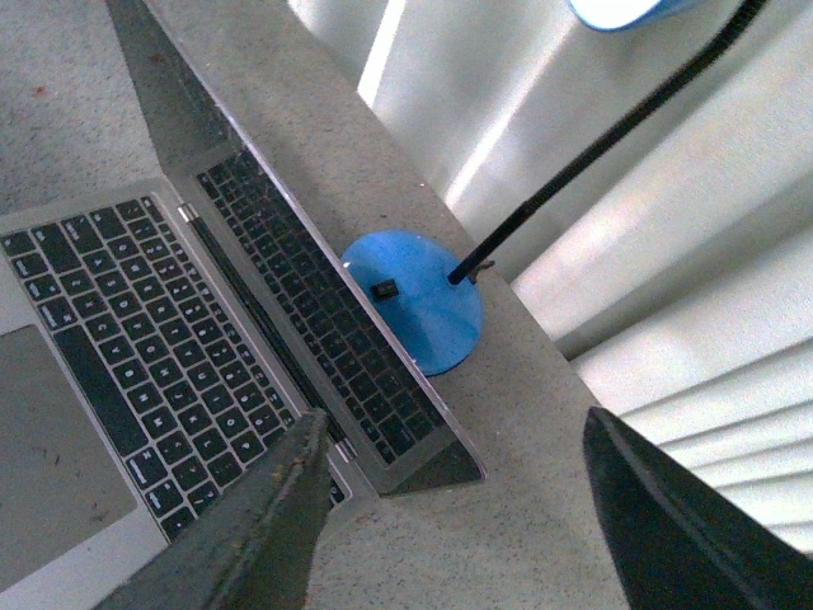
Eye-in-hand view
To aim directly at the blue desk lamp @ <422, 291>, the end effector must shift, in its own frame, down.
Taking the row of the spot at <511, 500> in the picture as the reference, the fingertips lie above it.
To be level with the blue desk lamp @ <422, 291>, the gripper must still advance 30.7 centimeters.
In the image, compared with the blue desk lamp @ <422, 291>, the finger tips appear lower.
